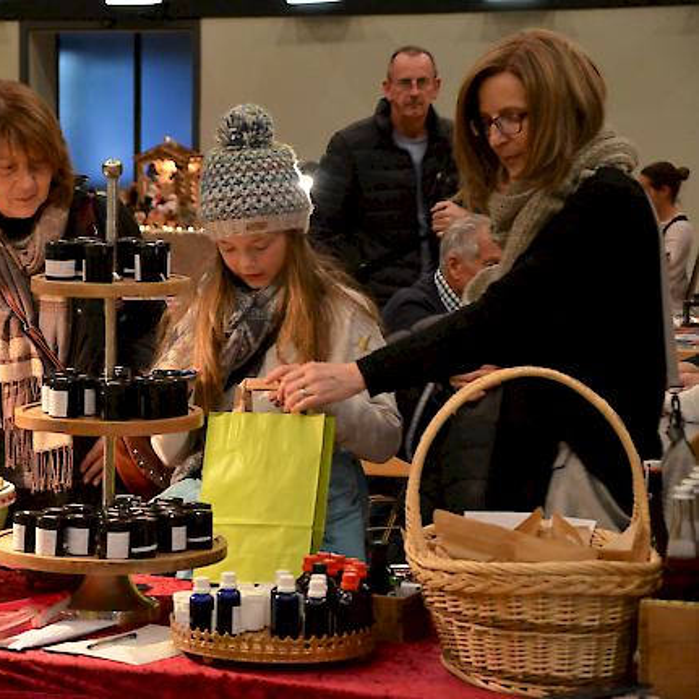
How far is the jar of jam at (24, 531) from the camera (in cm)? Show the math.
Opposite edges: (27, 510), (22, 552)
Real size ~ 6.9 cm
Size in pixels = sqrt((27 - 22)**2 + (552 - 510)**2) = 42 px
Focal length ~ 1640 px
Depth = focal length * real size / size in pixels = 1640 * 6.9 / 42 = 269.4 cm
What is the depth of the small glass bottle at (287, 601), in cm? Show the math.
Opposite edges: (285, 571), (285, 638)
Real size ~ 10.0 cm
Size in pixels = 638 - 571 = 67 px
Depth = focal length * real size / size in pixels = 1640 * 10.0 / 67 = 244.8 cm
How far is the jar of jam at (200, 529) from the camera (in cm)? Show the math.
Opposite edges: (199, 502), (200, 549)
Real size ~ 7.7 cm
Size in pixels = sqrt((200 - 199)**2 + (549 - 502)**2) = 47 px
Depth = focal length * real size / size in pixels = 1640 * 7.7 / 47 = 268.7 cm
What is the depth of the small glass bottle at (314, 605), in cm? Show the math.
Opposite edges: (316, 574), (316, 637)
Real size ~ 9.5 cm
Size in pixels = 637 - 574 = 63 px
Depth = focal length * real size / size in pixels = 1640 * 9.5 / 63 = 247.3 cm
